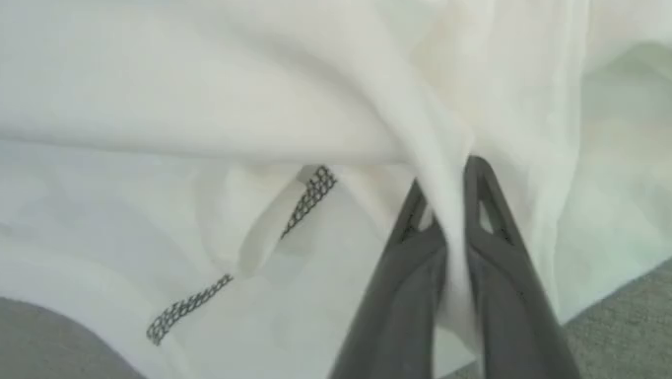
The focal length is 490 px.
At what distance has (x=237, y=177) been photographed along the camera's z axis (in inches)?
5.61

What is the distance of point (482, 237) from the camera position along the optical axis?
8.0 cm

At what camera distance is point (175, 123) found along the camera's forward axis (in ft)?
0.440

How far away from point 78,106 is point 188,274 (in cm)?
5.9

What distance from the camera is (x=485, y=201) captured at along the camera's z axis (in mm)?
90

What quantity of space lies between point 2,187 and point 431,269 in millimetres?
196

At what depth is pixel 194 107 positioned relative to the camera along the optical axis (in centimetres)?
13.2

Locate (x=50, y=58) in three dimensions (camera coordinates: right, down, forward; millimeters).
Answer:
(-83, -39, 157)

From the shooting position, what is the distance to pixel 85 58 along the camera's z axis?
15.1cm

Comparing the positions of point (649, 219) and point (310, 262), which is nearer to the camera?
point (649, 219)

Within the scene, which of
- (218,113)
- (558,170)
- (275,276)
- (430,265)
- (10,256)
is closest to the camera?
(430,265)

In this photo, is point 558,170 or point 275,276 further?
point 275,276

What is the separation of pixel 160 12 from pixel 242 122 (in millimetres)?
45

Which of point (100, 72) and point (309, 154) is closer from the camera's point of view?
point (309, 154)

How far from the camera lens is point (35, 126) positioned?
0.159 meters

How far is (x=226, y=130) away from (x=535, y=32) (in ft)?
0.259

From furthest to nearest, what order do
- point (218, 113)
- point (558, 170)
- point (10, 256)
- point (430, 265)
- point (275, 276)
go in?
point (10, 256)
point (275, 276)
point (218, 113)
point (558, 170)
point (430, 265)

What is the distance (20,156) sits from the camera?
20.4 cm

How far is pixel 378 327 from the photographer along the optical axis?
68 mm

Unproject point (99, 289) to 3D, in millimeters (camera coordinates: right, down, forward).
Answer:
(-77, 32, 183)

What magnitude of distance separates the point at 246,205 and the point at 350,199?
2.9 centimetres

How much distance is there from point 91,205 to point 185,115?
0.074 m

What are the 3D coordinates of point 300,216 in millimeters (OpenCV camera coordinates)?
(-9, 7, 143)
